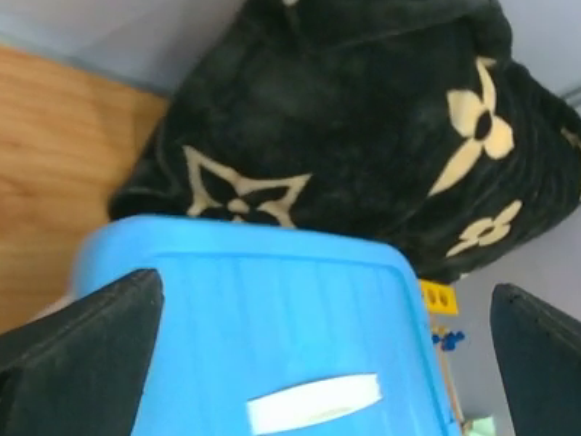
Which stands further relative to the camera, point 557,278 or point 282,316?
point 557,278

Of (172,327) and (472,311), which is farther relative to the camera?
(472,311)

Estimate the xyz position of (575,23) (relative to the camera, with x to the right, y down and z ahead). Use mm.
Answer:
(360, -245, 688)

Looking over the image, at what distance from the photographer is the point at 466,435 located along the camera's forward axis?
0.861 m

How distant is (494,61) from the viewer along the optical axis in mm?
573

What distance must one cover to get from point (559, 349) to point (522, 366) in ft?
0.067

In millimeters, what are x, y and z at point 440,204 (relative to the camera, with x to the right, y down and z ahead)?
(159, -15, 590)

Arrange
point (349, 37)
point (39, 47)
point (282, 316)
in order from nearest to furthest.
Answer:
point (282, 316), point (349, 37), point (39, 47)

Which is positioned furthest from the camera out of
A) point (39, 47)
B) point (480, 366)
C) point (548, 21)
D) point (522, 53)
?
point (480, 366)

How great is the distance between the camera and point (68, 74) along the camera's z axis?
0.545 meters

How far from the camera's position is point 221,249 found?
13.62 inches

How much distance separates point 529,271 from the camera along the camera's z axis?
896 mm

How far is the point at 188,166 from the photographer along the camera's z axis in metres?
0.556

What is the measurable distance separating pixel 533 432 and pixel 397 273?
0.391 metres

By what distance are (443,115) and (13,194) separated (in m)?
0.370

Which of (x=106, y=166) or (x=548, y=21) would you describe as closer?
(x=106, y=166)

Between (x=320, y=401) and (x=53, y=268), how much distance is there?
0.244 m

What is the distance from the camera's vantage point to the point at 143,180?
1.737ft

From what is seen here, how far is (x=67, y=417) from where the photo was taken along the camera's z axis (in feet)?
0.324

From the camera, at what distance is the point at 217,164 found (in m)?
0.545

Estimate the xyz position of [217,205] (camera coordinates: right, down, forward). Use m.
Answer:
(-0.071, -0.012, 0.564)

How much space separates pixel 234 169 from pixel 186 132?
5.5cm

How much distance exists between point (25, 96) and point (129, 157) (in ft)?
0.348
